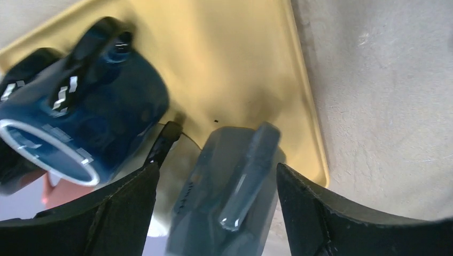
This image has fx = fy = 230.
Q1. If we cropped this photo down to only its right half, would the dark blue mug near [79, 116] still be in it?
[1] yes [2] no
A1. [2] no

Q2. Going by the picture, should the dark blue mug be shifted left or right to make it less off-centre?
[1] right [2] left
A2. [1] right

